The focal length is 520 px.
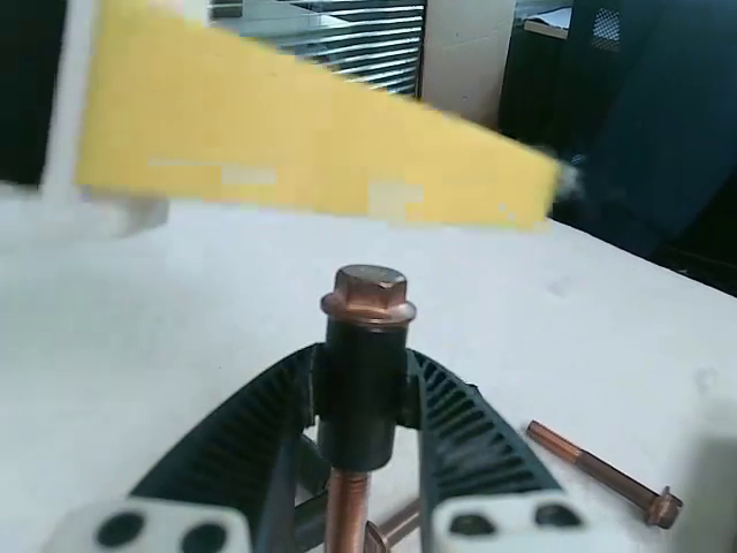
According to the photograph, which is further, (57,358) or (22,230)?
(22,230)

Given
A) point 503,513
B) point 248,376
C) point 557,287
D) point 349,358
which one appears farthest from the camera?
point 557,287

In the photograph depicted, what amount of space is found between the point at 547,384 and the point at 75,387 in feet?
0.86

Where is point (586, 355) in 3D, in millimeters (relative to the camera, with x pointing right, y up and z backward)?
(137, -52, -344)

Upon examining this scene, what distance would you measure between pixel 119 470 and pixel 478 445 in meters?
0.20

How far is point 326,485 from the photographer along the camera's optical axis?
0.23 m

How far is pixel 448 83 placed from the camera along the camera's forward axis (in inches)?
56.84

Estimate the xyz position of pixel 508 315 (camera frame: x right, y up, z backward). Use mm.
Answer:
(92, -27, -367)

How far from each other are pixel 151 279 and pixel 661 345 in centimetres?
35.1

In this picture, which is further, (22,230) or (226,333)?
(22,230)

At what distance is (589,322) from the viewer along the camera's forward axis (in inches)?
14.72

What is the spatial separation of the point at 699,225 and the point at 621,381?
0.34m

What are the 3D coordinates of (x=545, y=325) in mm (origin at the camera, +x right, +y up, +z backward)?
(117, -34, -364)

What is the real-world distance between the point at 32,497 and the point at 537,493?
228 mm

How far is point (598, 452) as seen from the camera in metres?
0.28

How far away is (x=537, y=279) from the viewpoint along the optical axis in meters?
0.41

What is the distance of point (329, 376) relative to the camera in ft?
0.40

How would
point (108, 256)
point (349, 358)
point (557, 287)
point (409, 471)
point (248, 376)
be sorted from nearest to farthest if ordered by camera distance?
point (349, 358) < point (409, 471) < point (248, 376) < point (108, 256) < point (557, 287)

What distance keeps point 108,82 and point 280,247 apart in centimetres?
31.6

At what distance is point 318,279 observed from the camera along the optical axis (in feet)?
1.22

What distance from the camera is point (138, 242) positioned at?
0.37 metres

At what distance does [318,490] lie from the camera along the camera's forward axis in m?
0.23

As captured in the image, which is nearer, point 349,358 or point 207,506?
point 207,506
